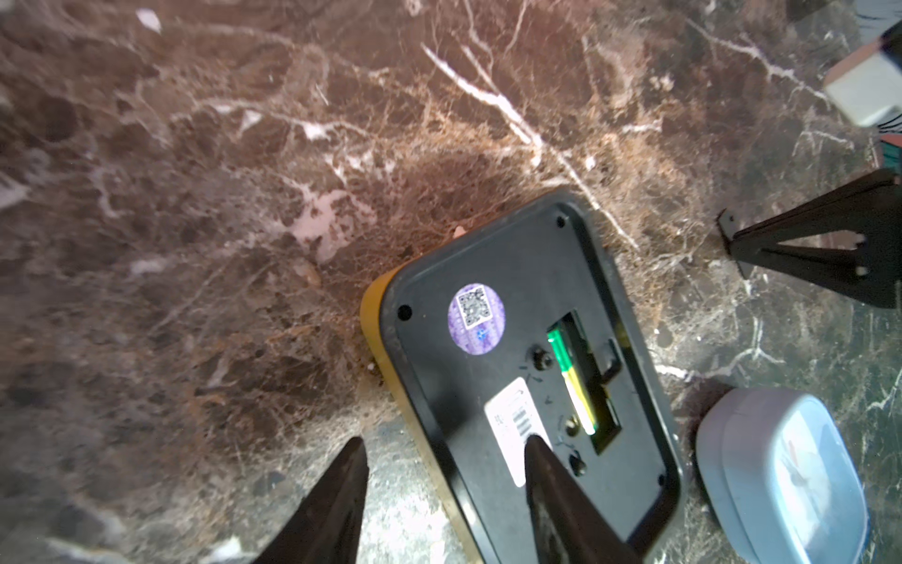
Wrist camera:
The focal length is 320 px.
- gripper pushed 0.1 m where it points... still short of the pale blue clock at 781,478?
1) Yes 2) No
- 2) No
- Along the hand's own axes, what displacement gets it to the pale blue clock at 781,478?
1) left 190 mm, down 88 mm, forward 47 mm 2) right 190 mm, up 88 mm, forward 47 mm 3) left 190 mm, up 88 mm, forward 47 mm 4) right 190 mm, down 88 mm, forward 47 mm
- 4) right 190 mm, down 88 mm, forward 47 mm
